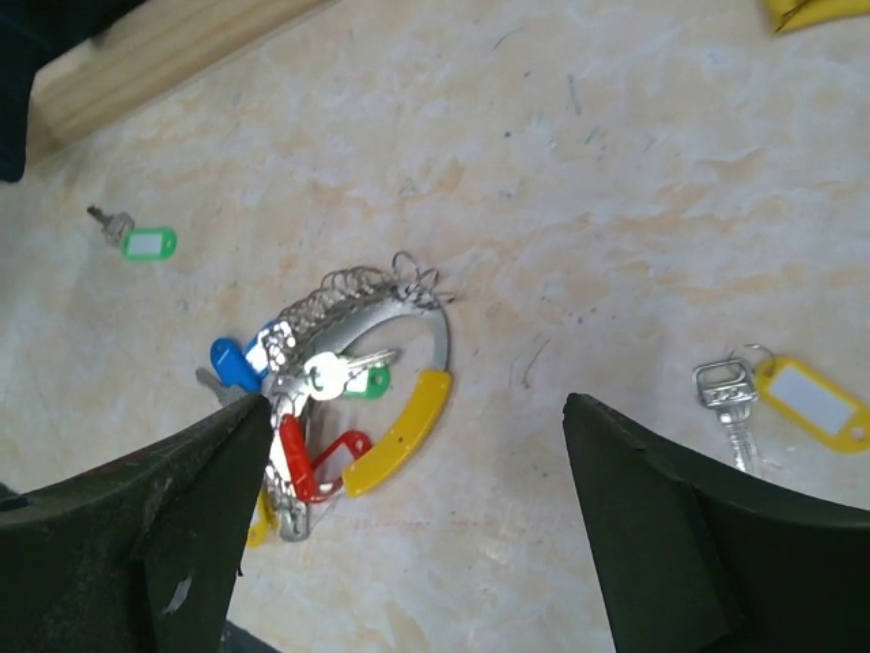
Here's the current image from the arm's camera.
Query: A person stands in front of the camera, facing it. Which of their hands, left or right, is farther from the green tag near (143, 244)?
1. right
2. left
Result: 2
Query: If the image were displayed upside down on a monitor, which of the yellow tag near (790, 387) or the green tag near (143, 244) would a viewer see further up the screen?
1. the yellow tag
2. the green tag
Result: 1
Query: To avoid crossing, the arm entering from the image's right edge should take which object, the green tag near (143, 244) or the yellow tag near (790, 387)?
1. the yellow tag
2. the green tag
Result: 1
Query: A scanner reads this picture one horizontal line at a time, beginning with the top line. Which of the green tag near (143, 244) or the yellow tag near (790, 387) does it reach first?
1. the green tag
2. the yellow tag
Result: 1
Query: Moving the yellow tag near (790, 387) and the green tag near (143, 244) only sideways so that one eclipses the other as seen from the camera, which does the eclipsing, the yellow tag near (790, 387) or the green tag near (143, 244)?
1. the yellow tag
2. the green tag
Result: 1
